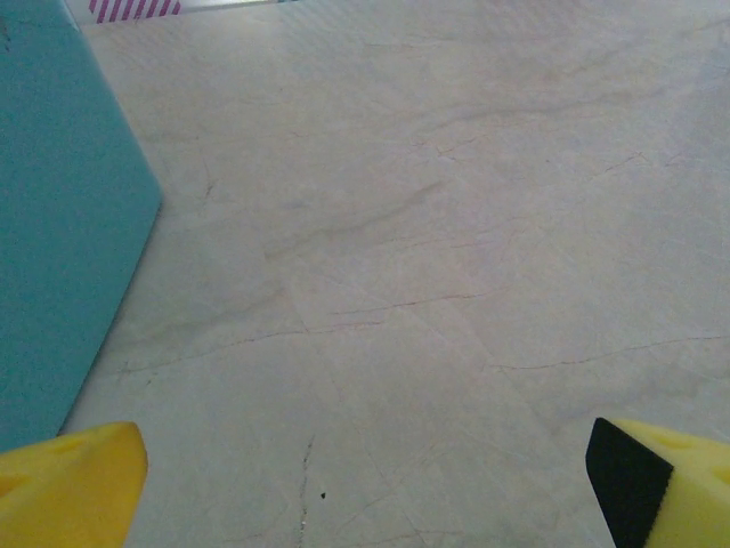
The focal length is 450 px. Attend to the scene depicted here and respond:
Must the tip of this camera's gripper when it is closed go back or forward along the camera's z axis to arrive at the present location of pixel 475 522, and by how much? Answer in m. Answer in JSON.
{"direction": "forward", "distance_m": 0.043}

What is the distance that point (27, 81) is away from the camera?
13.6 cm

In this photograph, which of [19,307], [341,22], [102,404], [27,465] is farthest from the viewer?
[341,22]

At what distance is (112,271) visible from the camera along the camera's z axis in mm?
189

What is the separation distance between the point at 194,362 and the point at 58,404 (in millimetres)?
49

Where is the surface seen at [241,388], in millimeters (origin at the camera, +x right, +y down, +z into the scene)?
(-46, 43, 172)

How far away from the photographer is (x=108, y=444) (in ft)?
0.268

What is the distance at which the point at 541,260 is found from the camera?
19.2cm

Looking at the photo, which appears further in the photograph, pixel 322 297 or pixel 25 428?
pixel 322 297

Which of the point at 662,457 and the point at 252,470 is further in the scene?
the point at 252,470

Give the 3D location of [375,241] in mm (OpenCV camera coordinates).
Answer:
(8, -16, 210)

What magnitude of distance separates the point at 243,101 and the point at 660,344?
27.0 cm

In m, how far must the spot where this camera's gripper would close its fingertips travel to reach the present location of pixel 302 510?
0.068

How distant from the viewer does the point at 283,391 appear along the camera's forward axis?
0.169 meters

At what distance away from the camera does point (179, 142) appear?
27.7cm

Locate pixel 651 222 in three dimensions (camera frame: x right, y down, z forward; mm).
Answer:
(130, -24, 197)

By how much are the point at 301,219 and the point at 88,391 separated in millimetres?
118

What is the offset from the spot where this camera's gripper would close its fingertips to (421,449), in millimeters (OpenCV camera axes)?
(19, 24, 58)

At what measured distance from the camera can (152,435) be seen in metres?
0.164

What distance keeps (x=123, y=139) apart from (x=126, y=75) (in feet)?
0.637

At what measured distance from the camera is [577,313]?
0.175 meters

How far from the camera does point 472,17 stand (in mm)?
329

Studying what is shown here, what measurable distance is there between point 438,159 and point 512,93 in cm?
7.4

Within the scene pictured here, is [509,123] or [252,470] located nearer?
[252,470]

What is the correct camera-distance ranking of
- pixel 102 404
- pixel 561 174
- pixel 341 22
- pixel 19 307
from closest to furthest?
pixel 19 307 < pixel 102 404 < pixel 561 174 < pixel 341 22

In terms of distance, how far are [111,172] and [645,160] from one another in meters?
0.247

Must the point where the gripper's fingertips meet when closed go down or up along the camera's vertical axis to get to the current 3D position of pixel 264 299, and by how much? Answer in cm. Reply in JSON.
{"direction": "up", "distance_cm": 2.5}
